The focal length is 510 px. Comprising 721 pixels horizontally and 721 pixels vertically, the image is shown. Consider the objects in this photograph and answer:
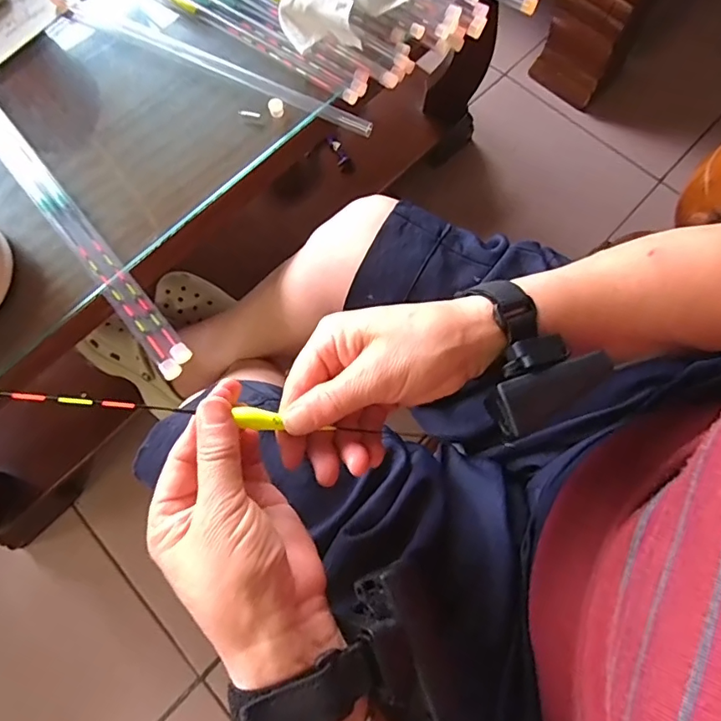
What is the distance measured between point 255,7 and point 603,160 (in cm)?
79.6

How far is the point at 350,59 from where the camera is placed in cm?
52.0

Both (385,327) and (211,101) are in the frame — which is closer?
(385,327)

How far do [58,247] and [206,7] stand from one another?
1.080 feet

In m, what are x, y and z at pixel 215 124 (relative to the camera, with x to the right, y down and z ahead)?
(-0.158, -0.258, 0.519)

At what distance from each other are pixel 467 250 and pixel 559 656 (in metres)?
0.294

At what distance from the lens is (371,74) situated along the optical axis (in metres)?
0.515

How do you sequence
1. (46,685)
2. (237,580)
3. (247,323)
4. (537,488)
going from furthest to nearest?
(46,685) → (247,323) → (537,488) → (237,580)

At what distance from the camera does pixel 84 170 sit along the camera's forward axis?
0.503m

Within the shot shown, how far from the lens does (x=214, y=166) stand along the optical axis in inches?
20.25

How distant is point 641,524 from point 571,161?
37.24 inches

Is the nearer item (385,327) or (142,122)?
(385,327)

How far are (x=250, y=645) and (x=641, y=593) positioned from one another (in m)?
0.180

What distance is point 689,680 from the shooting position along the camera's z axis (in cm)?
20.6

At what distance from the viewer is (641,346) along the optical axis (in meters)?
0.339

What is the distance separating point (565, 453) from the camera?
42.3cm

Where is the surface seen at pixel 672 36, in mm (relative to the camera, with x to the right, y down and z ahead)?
(738, -773, 1151)

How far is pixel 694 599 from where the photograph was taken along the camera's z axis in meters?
0.220

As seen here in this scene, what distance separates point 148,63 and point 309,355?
45.9 centimetres

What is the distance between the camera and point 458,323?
0.297m

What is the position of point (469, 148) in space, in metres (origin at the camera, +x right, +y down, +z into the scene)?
(0.227, -0.448, 1.027)

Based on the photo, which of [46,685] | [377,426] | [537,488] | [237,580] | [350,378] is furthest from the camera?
[46,685]

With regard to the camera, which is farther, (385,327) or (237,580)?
(385,327)
